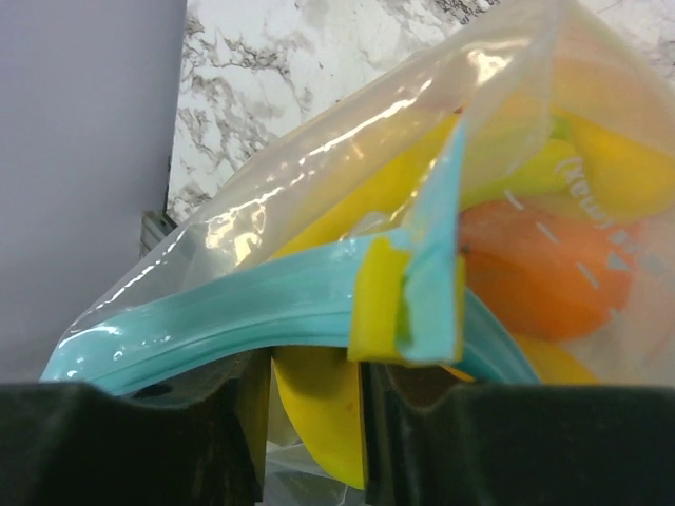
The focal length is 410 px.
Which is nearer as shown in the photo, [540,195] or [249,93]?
[540,195]

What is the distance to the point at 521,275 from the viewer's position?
157 mm

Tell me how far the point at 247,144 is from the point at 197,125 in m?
0.096

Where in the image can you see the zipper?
(211, 306)

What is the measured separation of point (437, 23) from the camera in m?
0.241

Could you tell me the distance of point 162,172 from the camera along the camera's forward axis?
56.3 cm

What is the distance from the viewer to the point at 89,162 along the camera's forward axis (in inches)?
19.50

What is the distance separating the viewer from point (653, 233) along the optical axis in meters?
0.168

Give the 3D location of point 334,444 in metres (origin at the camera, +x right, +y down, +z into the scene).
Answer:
(-0.002, 0.063, 0.137)

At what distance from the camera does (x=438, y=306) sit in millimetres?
90

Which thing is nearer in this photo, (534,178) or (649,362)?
(534,178)

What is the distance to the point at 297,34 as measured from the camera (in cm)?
32.1

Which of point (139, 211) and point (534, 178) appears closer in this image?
point (534, 178)

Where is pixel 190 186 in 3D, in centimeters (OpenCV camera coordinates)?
(-17.5, -8.2, 48.1)

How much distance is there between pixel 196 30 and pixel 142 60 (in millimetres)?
100

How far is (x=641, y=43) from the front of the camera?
0.178 metres

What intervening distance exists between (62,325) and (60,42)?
1.228 feet
